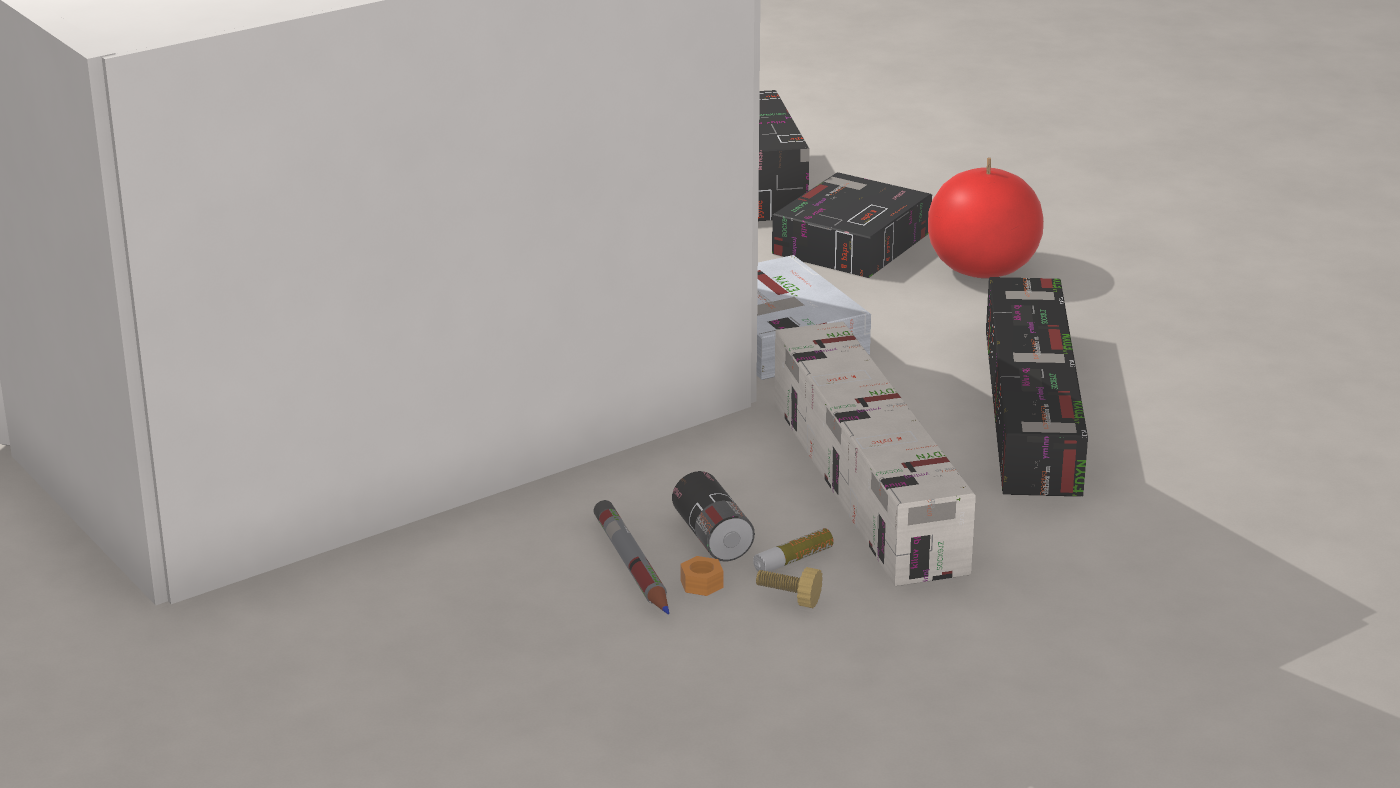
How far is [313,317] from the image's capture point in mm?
1166

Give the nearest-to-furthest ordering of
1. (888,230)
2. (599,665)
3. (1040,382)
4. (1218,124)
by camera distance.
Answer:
(599,665), (1040,382), (888,230), (1218,124)

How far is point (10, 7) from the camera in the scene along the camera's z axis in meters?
1.11

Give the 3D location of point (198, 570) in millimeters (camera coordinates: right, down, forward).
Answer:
(-246, 87, 1182)

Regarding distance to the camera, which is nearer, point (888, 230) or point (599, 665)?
point (599, 665)

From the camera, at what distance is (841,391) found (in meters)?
1.28

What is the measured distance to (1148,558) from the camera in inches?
47.91

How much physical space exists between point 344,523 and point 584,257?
0.18 meters

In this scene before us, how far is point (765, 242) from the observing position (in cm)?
156.7

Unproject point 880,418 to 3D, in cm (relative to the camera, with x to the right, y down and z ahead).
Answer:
(9.4, 1.3, 125.0)

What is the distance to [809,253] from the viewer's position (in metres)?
1.53

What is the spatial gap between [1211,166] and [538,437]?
626mm

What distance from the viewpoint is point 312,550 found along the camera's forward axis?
1.22 metres

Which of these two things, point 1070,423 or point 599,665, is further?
point 1070,423

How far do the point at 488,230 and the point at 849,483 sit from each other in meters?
0.23

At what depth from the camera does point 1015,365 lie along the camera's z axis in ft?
4.36

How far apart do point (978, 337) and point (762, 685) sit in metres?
0.39
